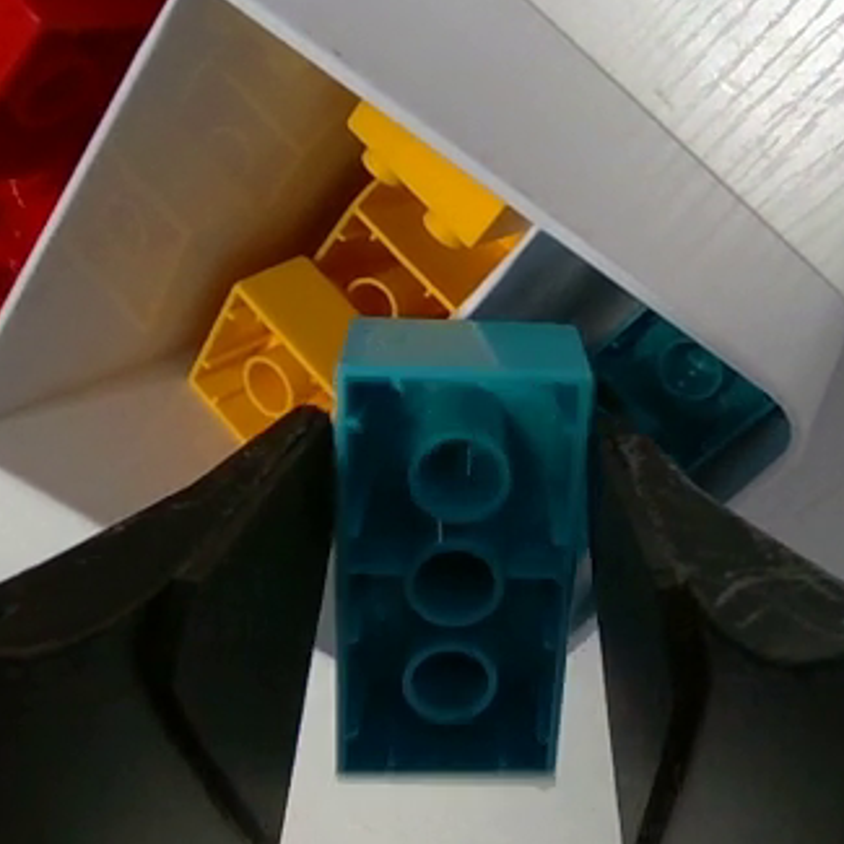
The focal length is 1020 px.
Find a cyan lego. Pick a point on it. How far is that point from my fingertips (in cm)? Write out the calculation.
Where the fingertips would meet: at (458, 433), depth: about 14.9 cm
Cyan lego: at (458, 414), depth: about 13.3 cm
Ahead = object depth - fingertip depth = 13.3 - 14.9 = -1.6 cm
Right of the fingertips: about 0.1 cm
Down from the fingertips: about -0.4 cm
Distance = sqrt(ahead^2 + right^2 + down^2) = sqrt((-1.6)^2 + 0.1^2 + (-0.4)^2) = 1.7 cm
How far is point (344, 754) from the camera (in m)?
0.14
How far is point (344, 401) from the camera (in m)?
0.13
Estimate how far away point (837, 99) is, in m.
0.20
